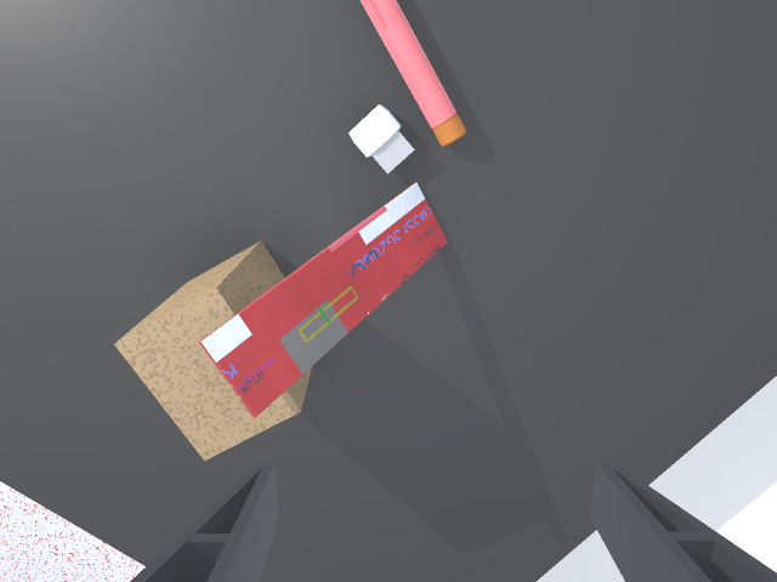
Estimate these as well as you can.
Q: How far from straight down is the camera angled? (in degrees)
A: approximately 18 deg
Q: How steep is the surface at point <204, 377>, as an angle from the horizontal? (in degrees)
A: approximately 0 deg
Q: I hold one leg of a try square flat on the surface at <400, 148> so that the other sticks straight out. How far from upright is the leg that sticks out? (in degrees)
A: approximately 0 deg
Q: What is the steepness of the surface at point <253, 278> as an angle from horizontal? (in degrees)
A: approximately 90 deg
